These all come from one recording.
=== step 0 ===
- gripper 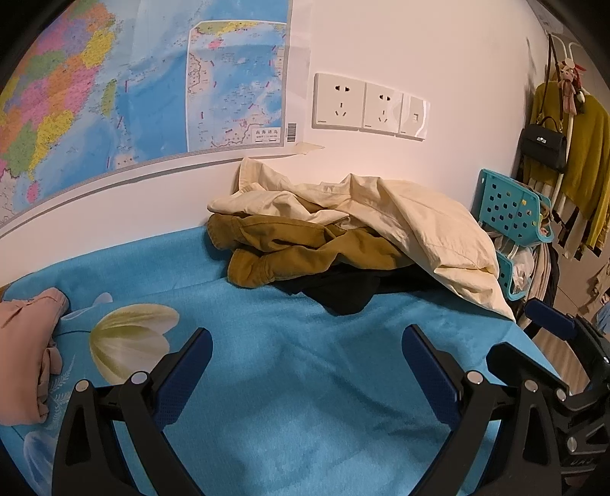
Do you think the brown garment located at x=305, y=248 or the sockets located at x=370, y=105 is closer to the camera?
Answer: the brown garment
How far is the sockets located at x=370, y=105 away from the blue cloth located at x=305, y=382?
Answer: 0.471 meters
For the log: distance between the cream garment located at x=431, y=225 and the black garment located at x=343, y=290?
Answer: 0.133 meters
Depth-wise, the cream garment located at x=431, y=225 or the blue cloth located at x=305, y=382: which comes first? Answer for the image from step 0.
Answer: the blue cloth
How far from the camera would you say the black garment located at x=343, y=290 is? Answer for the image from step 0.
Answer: 0.274 meters
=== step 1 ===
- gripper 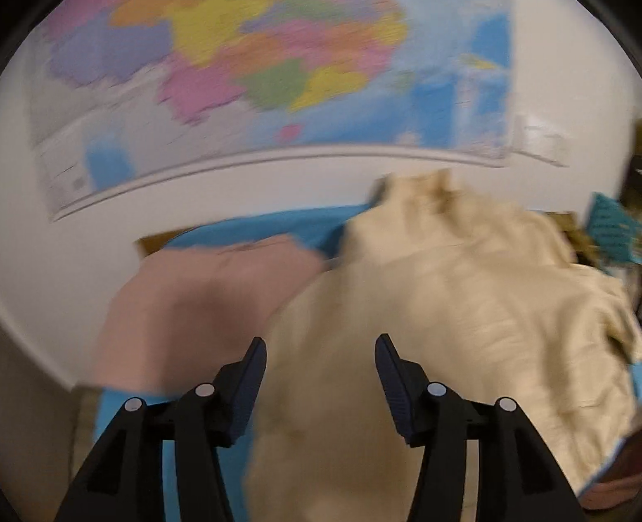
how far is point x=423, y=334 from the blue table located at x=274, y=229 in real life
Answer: 0.275 meters
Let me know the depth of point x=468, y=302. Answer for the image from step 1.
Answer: 0.255 meters
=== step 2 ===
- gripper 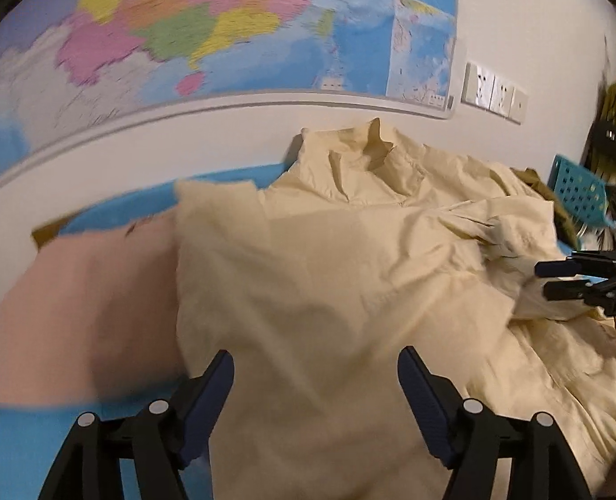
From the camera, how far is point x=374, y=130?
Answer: 0.368 meters
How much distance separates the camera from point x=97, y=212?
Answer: 0.292 meters
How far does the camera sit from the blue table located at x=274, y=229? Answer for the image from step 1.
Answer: 0.400 meters
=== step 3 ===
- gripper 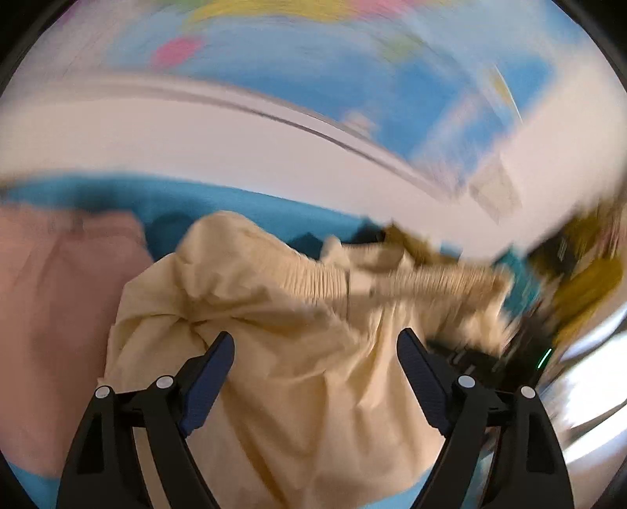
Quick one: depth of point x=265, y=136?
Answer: 0.195 meters
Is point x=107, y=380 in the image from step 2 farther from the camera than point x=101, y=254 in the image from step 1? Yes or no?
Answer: no
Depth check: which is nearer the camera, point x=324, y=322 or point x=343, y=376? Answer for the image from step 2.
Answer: point x=343, y=376
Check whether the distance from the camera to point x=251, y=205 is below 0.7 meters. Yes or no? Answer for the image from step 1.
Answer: yes
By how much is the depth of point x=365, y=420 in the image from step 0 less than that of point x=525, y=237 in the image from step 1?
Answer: 0.147 meters
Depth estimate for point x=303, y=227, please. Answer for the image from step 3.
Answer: 0.301 meters
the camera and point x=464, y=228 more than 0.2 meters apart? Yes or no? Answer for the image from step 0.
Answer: yes
